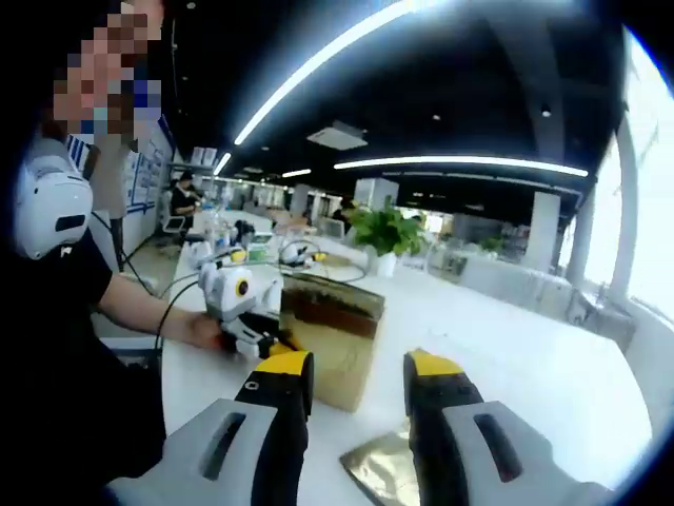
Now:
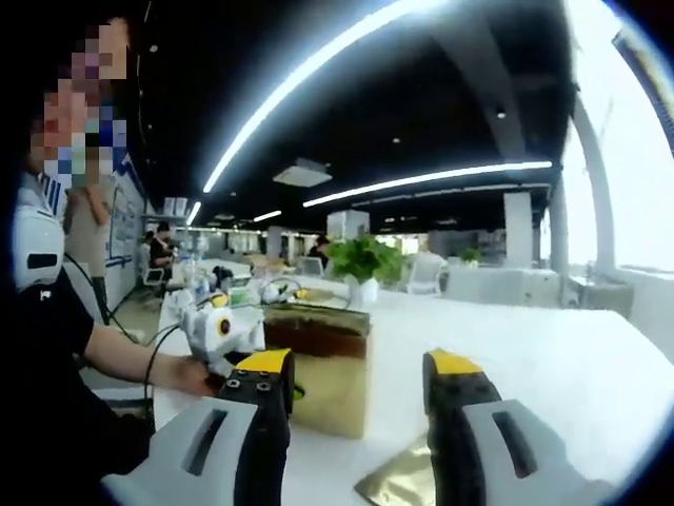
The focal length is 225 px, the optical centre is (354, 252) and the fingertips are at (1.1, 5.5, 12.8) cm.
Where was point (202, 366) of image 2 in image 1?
[215, 323]
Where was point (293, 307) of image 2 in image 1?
[312, 279]
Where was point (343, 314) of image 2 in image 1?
[360, 294]
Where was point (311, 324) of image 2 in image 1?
[327, 299]
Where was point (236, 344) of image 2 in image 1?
[251, 305]
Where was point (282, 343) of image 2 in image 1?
[297, 311]
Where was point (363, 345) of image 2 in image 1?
[374, 327]
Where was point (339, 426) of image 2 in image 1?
[337, 398]
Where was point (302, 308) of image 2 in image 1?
[321, 282]
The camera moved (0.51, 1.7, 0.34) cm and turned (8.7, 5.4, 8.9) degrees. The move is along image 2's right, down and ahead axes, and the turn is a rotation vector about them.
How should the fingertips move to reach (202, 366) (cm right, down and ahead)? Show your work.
Same point in image 1: (215, 323)
Lens distortion: too large to triangulate
Depth ≈ 22.4 cm
Right of the camera ≈ -20.9 cm
Down from the camera ≈ 15.6 cm
Offset = (right, down, depth) − fingertips = (-20.9, 15.6, 22.4) − (1.1, 5.5, 12.8) = (-22.0, 10.1, 9.6) cm
Between the fingers? no
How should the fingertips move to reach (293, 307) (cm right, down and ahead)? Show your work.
Same point in image 1: (312, 279)
Lens distortion: too large to triangulate
Depth ≈ 24.1 cm
Right of the camera ≈ -7.0 cm
Down from the camera ≈ 6.2 cm
Offset = (right, down, depth) − fingertips = (-7.0, 6.2, 24.1) − (1.1, 5.5, 12.8) = (-8.1, 0.7, 11.3) cm
Between the fingers? no
